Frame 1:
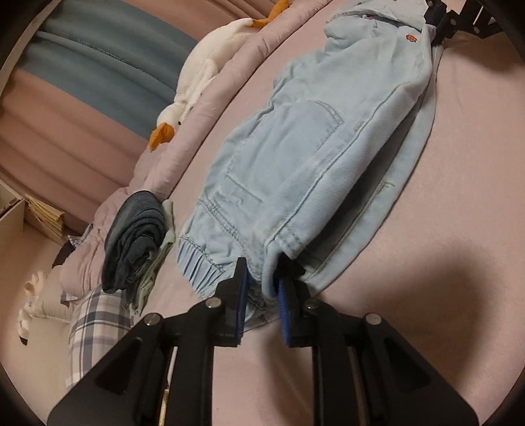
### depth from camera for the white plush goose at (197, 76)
approx. 56.0 cm

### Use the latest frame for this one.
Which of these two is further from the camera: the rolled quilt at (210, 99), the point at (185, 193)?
the rolled quilt at (210, 99)

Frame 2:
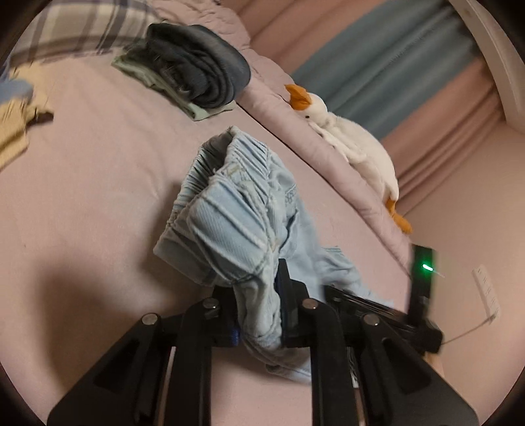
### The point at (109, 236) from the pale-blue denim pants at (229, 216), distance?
approx. 10.4 cm

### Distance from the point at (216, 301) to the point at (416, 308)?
approx. 19.3 cm

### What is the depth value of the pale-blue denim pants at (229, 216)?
approx. 7.9 cm

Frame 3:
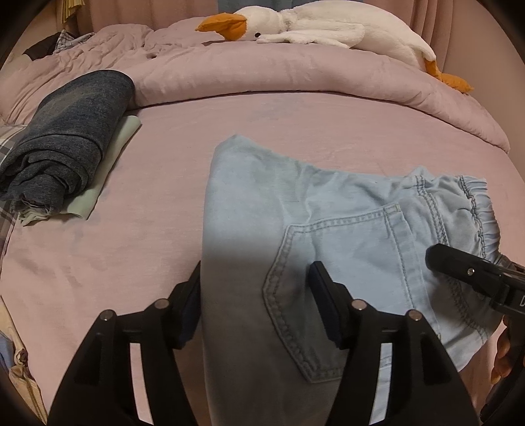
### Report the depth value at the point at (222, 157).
approx. 14.4 cm

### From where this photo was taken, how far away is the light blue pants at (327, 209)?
approx. 14.0 cm

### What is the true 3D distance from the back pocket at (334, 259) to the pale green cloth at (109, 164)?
approx. 25.1 cm

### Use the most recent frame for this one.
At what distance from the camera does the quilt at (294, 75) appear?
approx. 24.5 cm

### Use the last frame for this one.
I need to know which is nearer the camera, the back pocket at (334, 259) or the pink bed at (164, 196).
the back pocket

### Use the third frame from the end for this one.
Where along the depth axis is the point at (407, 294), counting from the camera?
approx. 6.0 cm

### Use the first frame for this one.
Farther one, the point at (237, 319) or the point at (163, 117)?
the point at (163, 117)

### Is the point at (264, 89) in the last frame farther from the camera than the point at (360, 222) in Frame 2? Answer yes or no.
no

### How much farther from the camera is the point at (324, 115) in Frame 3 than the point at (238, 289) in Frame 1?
14.9 cm

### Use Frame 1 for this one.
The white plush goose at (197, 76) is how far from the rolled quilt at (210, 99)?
approx. 29.5 cm

